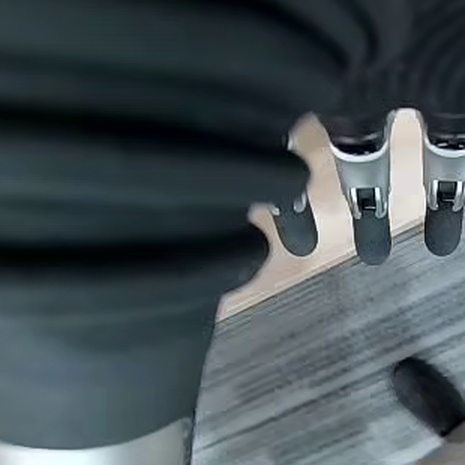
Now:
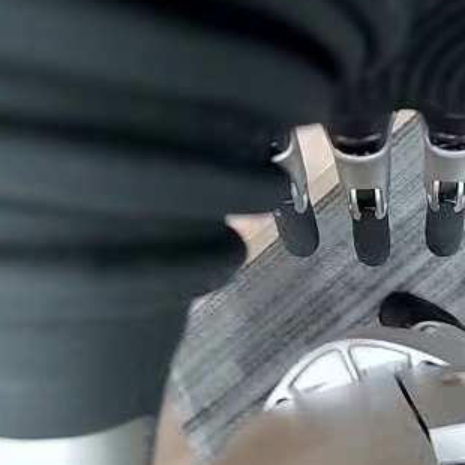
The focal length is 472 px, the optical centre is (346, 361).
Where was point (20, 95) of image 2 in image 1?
on the gripper
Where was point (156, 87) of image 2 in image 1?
on the gripper
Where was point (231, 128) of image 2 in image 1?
on the gripper
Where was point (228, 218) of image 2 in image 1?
on the gripper
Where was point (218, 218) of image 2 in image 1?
on the gripper
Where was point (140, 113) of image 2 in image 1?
on the gripper
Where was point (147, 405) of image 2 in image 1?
on the gripper
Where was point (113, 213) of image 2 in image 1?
on the gripper
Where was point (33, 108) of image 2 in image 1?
on the gripper
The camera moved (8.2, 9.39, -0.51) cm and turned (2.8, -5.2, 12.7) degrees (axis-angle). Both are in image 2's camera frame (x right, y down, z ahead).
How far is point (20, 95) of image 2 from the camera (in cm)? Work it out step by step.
Match in image 1: it moves with the camera, so can't triangulate
Estimated depth ≈ 4.2 cm
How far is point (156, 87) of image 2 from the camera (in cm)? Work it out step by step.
Match in image 1: it moves with the camera, so can't triangulate
Estimated depth ≈ 4.7 cm
